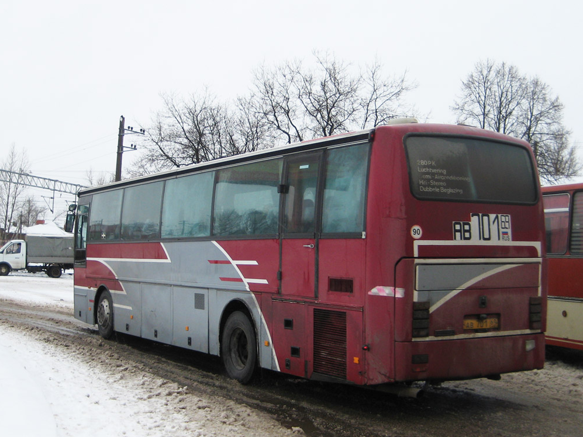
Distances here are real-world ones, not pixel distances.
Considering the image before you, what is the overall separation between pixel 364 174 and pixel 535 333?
2722mm

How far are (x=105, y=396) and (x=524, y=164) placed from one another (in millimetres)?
5816

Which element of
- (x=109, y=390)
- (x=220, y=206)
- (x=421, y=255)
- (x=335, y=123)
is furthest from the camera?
(x=335, y=123)

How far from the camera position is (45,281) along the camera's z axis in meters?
34.4

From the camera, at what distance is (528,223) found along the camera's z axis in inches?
284

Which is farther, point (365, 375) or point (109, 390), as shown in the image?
point (109, 390)

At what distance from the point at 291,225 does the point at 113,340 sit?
6.97m

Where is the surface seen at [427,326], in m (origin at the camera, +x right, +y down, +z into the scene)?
(1.40, 1.11, 6.36)

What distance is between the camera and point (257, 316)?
27.4ft

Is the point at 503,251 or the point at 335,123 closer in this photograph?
the point at 503,251

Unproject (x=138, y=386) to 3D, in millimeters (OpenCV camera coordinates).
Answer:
(-2043, 2250, 8294)

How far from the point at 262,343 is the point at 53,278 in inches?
1347

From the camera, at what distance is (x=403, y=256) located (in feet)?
20.7

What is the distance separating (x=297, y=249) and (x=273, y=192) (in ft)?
3.39

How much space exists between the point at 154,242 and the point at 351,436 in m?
6.21

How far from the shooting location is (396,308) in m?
6.27

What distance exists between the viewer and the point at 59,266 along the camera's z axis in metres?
40.7

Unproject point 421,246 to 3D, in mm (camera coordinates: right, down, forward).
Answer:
(1346, 287, 6408)

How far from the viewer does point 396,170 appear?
6501 millimetres

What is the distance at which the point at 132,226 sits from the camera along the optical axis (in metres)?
12.2

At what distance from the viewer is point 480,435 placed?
611cm

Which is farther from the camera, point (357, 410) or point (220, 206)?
point (220, 206)

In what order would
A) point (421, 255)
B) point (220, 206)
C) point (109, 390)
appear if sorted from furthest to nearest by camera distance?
1. point (220, 206)
2. point (109, 390)
3. point (421, 255)
